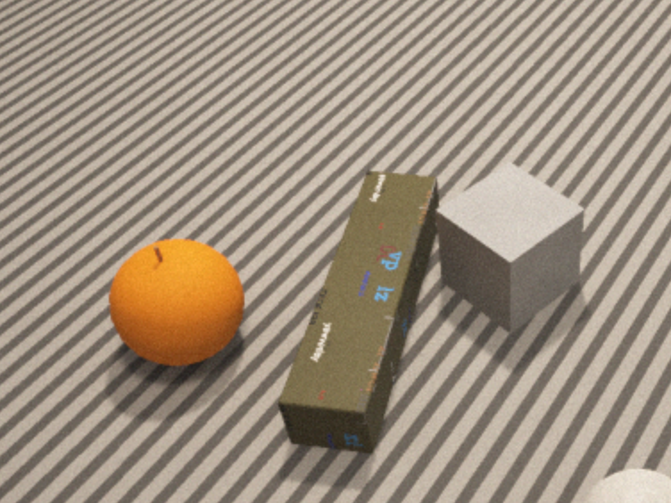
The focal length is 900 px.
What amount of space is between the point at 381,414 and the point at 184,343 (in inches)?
4.32

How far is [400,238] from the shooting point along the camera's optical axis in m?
0.526

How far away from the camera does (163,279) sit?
1.609ft

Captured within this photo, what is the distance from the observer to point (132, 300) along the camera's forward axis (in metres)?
0.491

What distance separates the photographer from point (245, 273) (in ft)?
1.891

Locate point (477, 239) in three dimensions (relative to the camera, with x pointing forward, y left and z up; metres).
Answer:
(0.486, -0.077, 0.006)

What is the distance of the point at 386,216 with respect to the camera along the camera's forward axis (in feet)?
1.775

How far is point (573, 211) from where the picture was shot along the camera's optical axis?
1.610 ft

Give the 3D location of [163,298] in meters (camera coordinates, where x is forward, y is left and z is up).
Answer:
(0.486, 0.087, -0.025)

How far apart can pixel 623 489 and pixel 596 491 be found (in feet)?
0.047

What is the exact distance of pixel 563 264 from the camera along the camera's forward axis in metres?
0.508

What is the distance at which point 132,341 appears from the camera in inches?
19.65

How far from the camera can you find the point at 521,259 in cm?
47.6

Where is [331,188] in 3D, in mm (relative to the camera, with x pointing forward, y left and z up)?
(624, 2, 43)
